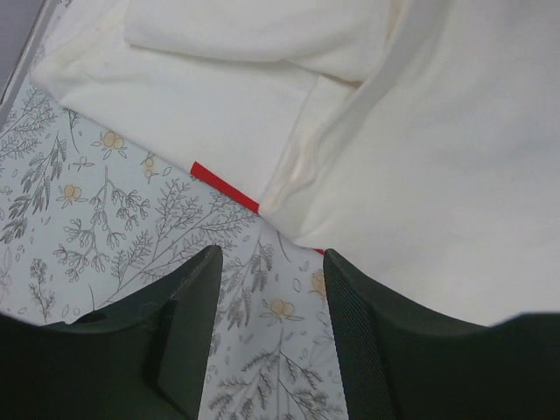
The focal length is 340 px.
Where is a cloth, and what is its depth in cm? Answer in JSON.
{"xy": [333, 37], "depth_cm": 24.5}
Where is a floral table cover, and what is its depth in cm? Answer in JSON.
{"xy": [100, 218], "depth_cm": 28.3}
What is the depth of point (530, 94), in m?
0.217
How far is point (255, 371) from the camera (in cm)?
25.1
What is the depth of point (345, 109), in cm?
24.2
